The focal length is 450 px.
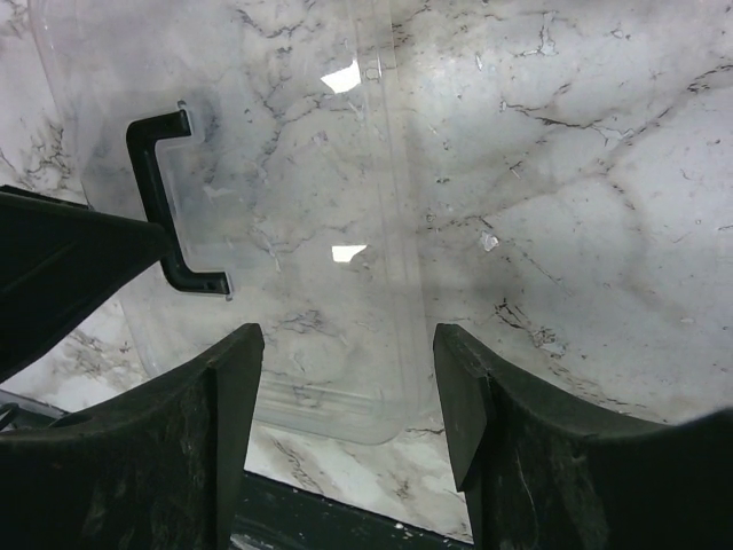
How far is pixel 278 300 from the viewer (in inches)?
8.62

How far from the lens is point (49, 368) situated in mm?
371

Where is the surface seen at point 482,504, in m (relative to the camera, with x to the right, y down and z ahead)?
(0.024, 0.047, 0.093)

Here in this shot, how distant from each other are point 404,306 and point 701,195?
106mm

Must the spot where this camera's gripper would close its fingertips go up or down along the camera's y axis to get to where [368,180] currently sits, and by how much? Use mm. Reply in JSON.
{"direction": "up", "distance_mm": 56}

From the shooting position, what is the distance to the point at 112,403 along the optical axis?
0.274ft

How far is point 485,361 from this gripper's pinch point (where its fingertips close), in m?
0.06

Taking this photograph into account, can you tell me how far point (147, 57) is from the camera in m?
0.21

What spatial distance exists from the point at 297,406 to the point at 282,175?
121mm

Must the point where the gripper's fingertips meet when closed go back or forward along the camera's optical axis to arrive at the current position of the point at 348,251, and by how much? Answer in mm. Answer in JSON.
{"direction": "forward", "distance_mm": 41}

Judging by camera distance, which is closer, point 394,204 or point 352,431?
point 394,204

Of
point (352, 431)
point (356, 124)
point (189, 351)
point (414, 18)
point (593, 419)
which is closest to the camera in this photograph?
point (593, 419)

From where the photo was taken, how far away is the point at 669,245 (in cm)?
13.5

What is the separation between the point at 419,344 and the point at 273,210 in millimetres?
87

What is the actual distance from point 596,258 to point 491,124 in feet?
0.18

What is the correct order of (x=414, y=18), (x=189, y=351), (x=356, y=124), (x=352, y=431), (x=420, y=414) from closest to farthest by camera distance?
(x=414, y=18), (x=356, y=124), (x=420, y=414), (x=352, y=431), (x=189, y=351)

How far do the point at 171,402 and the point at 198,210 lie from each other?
159 mm

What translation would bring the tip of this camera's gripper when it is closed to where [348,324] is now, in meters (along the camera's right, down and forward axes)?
(-0.002, 0.003, 0.054)

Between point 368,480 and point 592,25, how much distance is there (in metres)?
0.22

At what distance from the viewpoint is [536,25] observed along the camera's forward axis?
5.18 inches

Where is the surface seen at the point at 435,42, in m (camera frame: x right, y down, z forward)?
(0.022, -0.076, 0.146)

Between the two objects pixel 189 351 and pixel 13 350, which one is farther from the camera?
pixel 189 351

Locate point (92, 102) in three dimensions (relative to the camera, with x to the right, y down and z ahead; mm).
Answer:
(-145, -92, 234)

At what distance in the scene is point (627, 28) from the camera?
0.12 meters

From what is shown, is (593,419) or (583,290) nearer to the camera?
(593,419)

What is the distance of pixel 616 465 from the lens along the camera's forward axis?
0.05 meters

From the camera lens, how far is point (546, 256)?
0.501 ft
